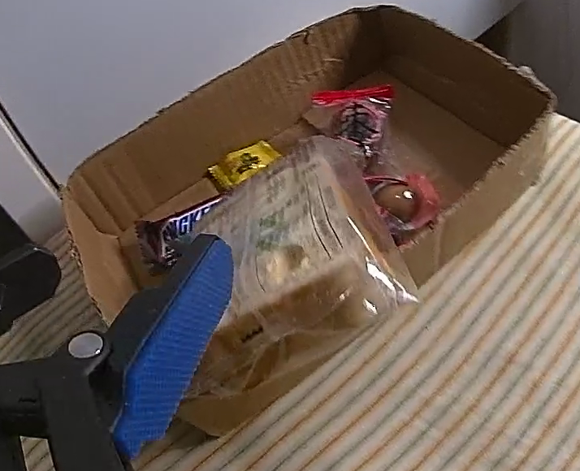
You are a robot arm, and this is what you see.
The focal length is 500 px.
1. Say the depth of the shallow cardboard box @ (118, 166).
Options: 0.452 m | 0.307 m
0.307 m
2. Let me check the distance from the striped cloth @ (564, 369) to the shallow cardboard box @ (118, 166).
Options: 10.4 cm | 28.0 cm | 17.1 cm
28.0 cm
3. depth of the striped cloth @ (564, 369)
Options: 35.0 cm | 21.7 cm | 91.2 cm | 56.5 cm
21.7 cm
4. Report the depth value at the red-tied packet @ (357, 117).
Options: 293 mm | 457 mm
293 mm
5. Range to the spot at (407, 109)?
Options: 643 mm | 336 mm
336 mm
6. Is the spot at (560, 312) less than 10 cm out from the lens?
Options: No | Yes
No
